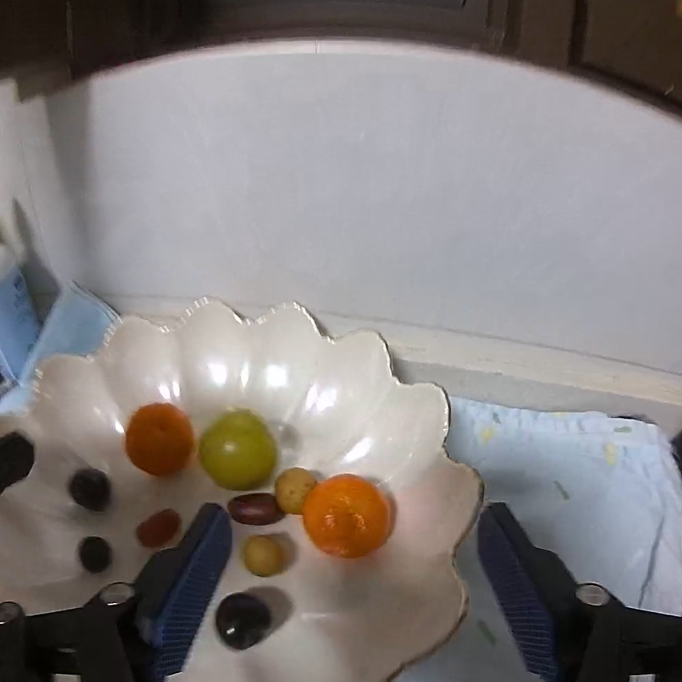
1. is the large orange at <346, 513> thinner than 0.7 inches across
nope
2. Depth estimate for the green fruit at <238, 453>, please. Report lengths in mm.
Roughly 230 millimeters.
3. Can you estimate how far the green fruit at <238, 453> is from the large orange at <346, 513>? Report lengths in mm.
Looks like 70 millimeters.
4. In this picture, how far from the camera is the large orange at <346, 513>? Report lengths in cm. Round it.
Close to 21 centimeters.
